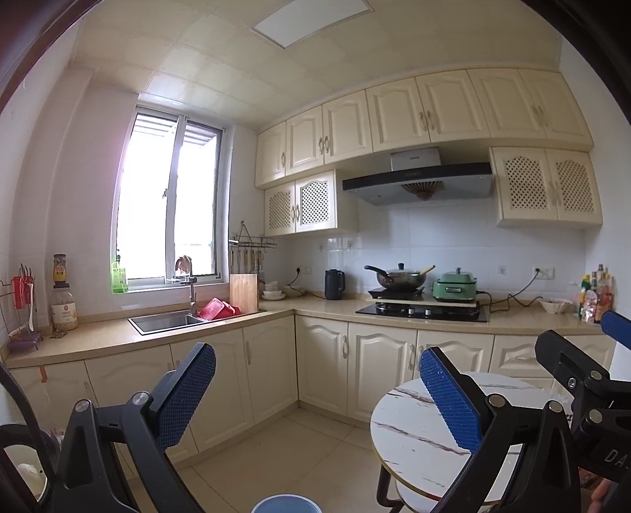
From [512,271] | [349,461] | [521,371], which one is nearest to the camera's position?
[521,371]

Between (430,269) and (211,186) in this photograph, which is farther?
(211,186)

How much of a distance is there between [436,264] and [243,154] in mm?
1740

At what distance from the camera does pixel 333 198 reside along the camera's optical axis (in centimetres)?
167.7

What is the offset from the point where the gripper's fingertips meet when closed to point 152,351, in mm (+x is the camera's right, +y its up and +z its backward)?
(-652, -258, -673)

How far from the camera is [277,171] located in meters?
1.84

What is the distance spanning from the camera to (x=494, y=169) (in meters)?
1.02

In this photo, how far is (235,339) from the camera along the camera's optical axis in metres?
1.18

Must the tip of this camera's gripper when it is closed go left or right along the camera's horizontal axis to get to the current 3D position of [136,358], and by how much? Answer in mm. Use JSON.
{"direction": "left", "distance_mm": 696}

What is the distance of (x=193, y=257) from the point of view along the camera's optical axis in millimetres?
1657

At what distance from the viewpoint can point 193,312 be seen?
1379 mm

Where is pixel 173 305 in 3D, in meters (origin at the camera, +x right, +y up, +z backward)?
(-0.874, -0.170, -1.342)

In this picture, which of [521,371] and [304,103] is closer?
[521,371]

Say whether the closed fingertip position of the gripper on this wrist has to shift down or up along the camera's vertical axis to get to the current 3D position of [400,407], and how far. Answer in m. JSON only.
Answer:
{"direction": "down", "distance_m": 0.249}

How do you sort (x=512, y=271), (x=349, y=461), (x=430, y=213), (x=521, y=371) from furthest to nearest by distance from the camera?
1. (x=430, y=213)
2. (x=512, y=271)
3. (x=349, y=461)
4. (x=521, y=371)

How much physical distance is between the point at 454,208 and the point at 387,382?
3.929ft

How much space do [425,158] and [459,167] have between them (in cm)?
23.0

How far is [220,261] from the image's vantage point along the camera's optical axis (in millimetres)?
1807

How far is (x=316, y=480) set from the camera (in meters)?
0.87

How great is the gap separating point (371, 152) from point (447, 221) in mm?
687

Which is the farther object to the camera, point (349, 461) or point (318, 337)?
point (318, 337)

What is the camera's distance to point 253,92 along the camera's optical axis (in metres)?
1.42

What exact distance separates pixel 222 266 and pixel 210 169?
813mm

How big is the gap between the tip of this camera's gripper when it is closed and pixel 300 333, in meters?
1.49

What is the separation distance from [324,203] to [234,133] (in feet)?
3.35

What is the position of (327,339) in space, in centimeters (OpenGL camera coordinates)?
(6.9, -37.0, -145.9)

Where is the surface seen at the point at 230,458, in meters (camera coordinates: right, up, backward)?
(-0.446, -0.939, -0.990)
